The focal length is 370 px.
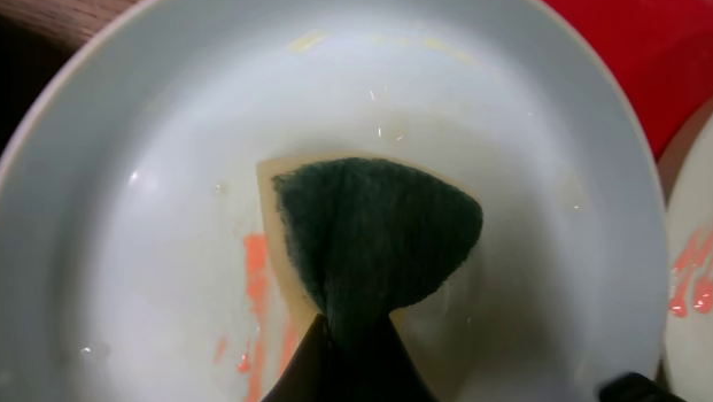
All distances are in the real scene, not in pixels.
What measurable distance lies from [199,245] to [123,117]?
0.150 feet

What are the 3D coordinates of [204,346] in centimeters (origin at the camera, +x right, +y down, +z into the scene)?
(-4.9, 4.7, 12.0)

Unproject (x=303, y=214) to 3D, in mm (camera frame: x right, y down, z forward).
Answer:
(-15, 4, 107)

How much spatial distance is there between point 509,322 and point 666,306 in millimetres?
68

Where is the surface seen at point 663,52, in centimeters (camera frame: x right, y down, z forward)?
(12.2, -5.9, 14.7)

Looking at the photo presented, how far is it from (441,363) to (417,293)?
0.121ft

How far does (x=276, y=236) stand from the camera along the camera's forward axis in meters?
0.12

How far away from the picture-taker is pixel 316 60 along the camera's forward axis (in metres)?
0.12

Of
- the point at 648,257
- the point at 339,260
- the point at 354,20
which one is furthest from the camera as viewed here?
the point at 648,257

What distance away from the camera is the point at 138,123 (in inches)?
4.58

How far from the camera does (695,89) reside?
15.0 cm

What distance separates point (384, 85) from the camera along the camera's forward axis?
0.419 feet

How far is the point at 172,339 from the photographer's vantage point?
0.12m

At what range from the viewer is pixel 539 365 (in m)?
0.13

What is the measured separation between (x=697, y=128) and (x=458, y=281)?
0.11 m

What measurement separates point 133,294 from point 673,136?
209 mm

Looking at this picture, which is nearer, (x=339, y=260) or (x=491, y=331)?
(x=339, y=260)

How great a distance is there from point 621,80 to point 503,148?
57 millimetres

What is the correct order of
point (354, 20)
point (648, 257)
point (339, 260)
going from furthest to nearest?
point (648, 257) > point (354, 20) > point (339, 260)

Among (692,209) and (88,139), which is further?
(692,209)

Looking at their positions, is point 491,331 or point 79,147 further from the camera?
point 491,331

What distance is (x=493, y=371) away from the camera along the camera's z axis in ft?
0.43

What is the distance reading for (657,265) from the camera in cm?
14.7
